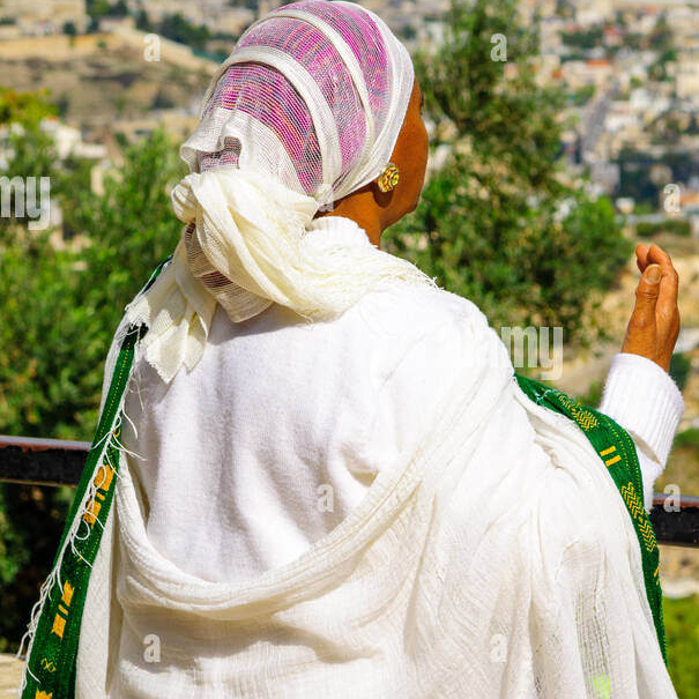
Operator: Depth estimate for the white head wrap, please. Give it in m. Round it. Reply in plain English.
Robot: I'd estimate 2.4 m.
Operator: How far apart, point to point, are the white head wrap at (280, 177) and the white sleeve cuff at (642, 403)? Give it in m. Round it. Reply in plain English.
Robot: About 0.5 m.
Operator: What depth does the camera see the white sleeve cuff at? Give it in m. Round it. Reply in plain English.
Robot: Roughly 2.7 m.
Operator: How much distance separates the camera from the spot at pixel (187, 495)? Give it in m. Round it. Reply in plain English.
Robot: The depth is 2.5 m.
